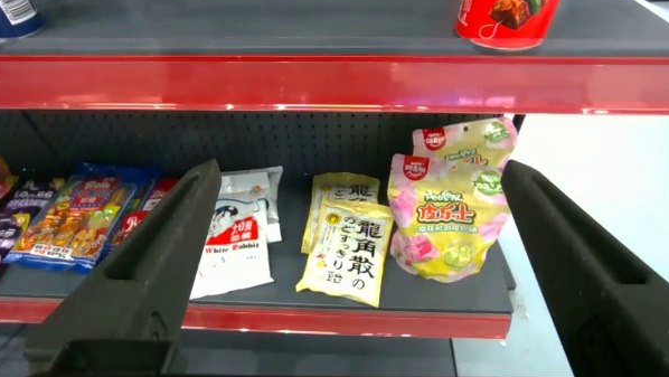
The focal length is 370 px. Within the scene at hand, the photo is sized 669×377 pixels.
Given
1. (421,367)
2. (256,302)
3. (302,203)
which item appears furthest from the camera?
(421,367)

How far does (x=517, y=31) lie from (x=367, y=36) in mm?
105

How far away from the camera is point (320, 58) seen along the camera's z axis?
10.43 inches

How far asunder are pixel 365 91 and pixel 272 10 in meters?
0.14

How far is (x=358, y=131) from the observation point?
715 millimetres

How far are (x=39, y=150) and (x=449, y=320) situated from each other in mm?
889

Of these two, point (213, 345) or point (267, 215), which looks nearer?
point (267, 215)

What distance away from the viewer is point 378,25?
30.0 centimetres

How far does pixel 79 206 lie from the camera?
693mm

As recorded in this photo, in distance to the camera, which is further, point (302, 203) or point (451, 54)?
point (302, 203)

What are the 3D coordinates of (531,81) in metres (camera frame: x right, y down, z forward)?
(0.145, -0.079, 0.271)

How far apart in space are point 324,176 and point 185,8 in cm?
46.5

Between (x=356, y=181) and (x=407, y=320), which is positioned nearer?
(x=407, y=320)

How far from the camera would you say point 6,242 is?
664 mm

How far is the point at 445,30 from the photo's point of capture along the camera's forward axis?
29.2cm

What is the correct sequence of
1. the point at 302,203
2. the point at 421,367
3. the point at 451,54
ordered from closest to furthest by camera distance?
the point at 451,54, the point at 302,203, the point at 421,367

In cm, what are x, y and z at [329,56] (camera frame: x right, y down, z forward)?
(-0.4, -9.6, 26.5)

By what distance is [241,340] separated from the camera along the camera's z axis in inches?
37.93

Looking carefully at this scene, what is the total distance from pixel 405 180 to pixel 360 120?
7.93 inches

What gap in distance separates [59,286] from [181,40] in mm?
554

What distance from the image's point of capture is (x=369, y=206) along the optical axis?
687 mm

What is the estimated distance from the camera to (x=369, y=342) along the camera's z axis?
37.04 inches

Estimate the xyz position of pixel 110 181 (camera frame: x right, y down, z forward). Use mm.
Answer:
(-455, -13, 734)
